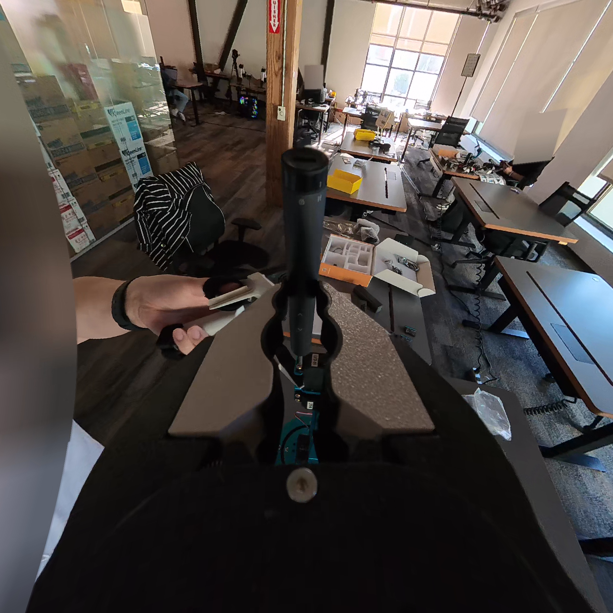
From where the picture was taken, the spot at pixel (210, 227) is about 5.9 ft away.
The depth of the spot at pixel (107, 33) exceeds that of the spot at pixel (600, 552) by 3.4 ft.
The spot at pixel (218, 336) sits 0.3 ft from the camera.
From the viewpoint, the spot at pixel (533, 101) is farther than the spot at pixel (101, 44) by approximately 8.5 ft.
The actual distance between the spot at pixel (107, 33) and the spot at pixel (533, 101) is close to 21.9 ft.
